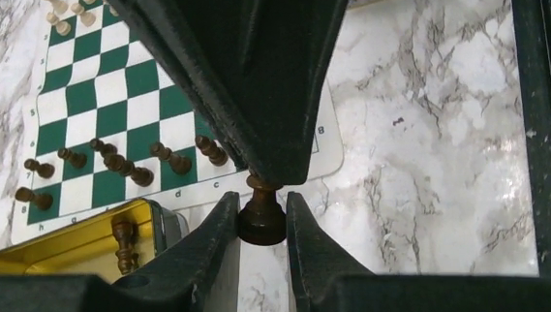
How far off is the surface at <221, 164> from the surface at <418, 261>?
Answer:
18.1 centimeters
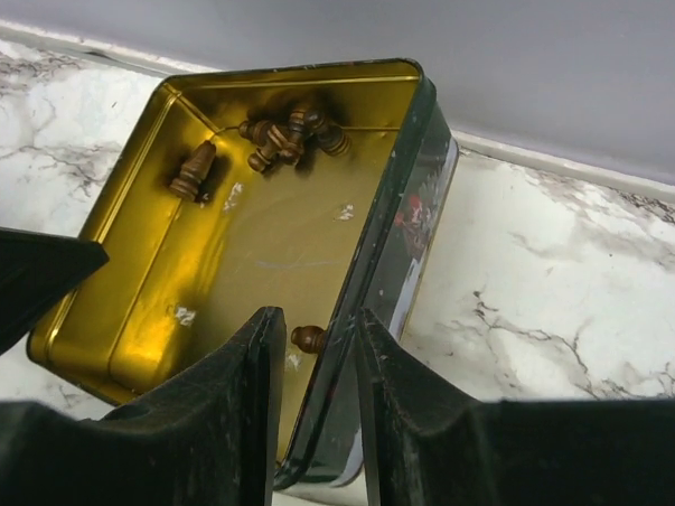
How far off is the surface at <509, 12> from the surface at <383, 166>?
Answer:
8.5 centimeters
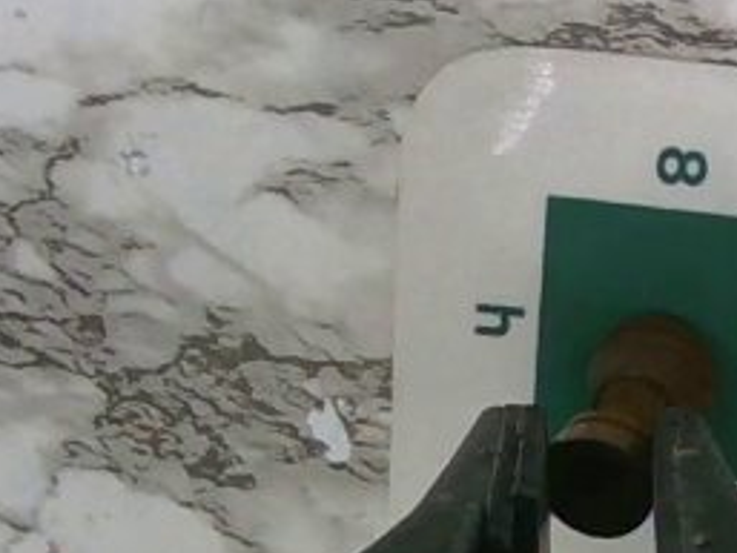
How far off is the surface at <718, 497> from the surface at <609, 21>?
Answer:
7.4 centimeters
